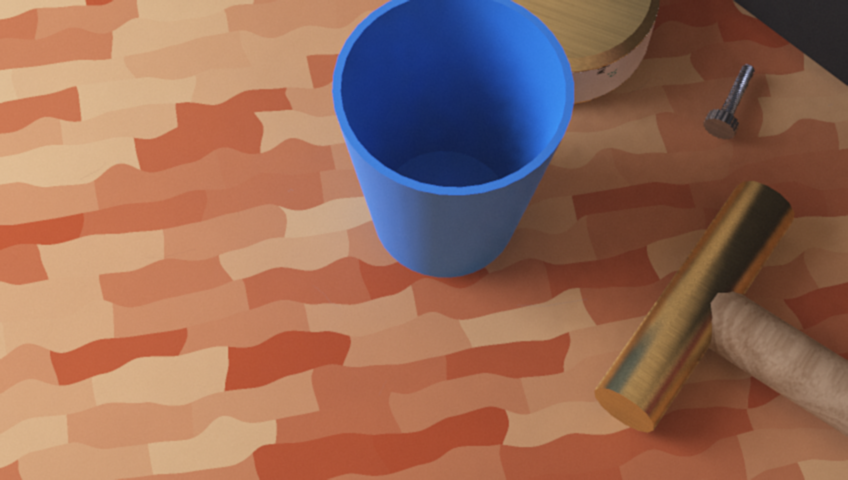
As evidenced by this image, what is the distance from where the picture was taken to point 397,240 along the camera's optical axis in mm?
537

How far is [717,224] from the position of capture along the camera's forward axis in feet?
1.815

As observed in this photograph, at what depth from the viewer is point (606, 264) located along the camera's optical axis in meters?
0.568

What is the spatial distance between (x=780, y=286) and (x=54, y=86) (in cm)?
32.2

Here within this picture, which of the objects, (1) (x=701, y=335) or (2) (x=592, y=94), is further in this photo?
(2) (x=592, y=94)

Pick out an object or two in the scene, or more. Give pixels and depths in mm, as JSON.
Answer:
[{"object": "hammer", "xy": [725, 324], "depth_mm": 532}]

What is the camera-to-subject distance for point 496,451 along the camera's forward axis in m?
0.534

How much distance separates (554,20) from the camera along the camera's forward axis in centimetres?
57.7

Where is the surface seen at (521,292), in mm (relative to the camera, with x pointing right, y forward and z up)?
(40, 562, -22)

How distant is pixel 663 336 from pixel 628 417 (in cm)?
3.4

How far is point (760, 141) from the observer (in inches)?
23.39

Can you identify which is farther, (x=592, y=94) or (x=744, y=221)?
(x=592, y=94)

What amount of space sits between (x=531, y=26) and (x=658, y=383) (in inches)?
5.62

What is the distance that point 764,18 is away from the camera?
1.996 feet

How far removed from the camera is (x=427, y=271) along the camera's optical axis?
0.559 metres

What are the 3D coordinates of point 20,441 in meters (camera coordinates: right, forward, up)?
(-0.157, 0.532, -0.078)

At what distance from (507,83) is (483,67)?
0.037ft

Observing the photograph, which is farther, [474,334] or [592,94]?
[592,94]
